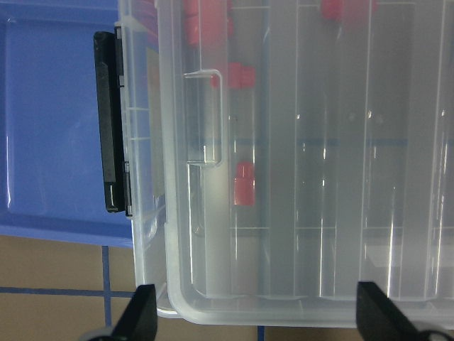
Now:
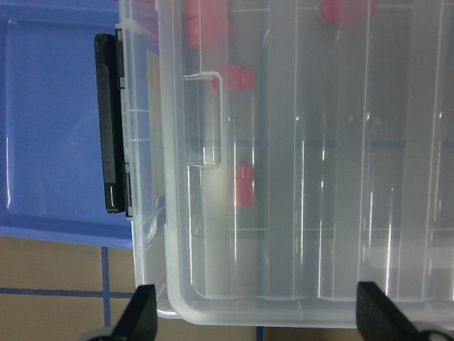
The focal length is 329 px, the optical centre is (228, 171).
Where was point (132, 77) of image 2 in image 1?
[131, 75]
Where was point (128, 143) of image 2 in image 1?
[127, 141]
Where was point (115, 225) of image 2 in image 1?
[116, 224]
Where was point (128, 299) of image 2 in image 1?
[128, 298]
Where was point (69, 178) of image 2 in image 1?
[69, 177]
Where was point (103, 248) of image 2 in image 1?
[103, 247]
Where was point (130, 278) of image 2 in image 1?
[130, 277]
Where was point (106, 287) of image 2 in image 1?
[107, 286]
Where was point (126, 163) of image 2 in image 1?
[126, 162]
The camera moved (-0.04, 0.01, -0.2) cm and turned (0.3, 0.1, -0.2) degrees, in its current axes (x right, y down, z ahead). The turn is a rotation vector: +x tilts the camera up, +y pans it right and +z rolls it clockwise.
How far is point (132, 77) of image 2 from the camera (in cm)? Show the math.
Match in image 1: (131, 75)
Lens distortion: small
Without the rotation = (131, 75) rotated by (-0.3, -0.1, 0.2) degrees = (131, 76)
Shift in x = 131 − 132 = -1 px, too small to triangulate
Depth by eye ≈ 29.4 cm
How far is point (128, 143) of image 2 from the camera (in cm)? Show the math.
Match in image 1: (127, 141)
Lens distortion: small
Without the rotation = (127, 141) rotated by (-0.3, -0.1, 0.2) degrees = (127, 142)
Shift in x = 127 − 128 = -1 px, too small to triangulate
Depth by eye ≈ 31.1 cm
